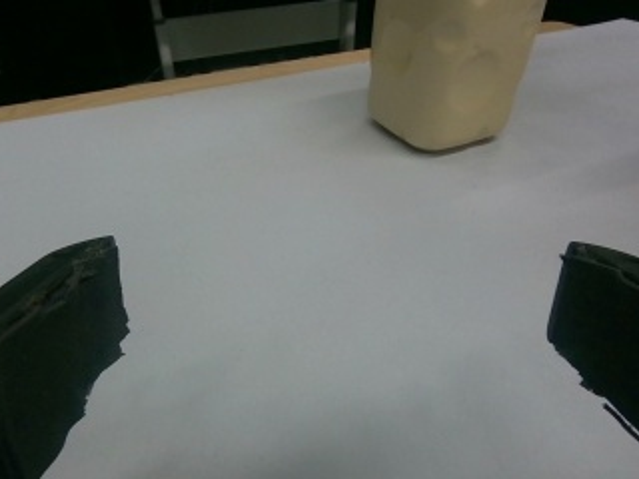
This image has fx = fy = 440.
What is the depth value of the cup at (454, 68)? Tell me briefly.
The distance from the camera to the cup at (454, 68) is 259 mm.
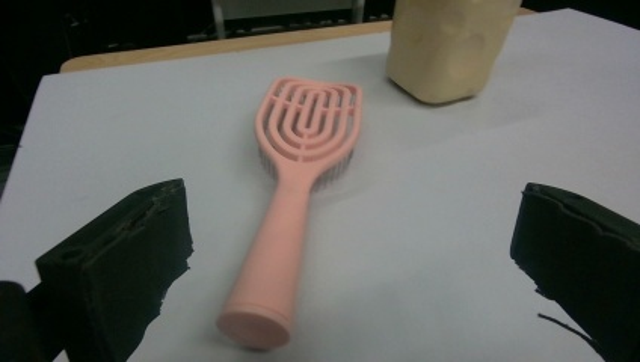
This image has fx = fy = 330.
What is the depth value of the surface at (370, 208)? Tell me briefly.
The distance from the camera to the surface at (370, 208) is 216 mm.
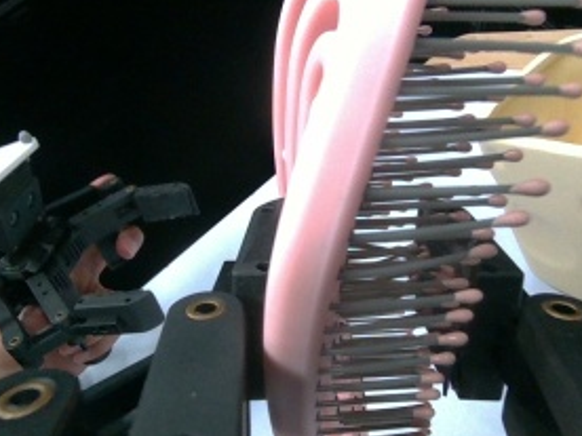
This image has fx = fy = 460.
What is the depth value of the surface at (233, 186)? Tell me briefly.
The distance from the camera to the surface at (233, 186) is 1258 mm.
